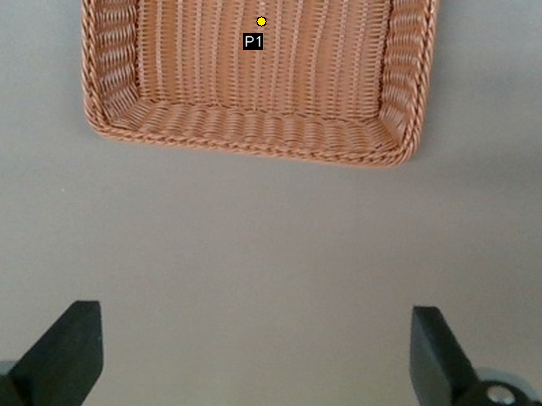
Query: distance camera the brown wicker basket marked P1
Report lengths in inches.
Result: 22.3 inches
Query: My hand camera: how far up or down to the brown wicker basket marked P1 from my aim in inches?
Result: Up 5.9 inches
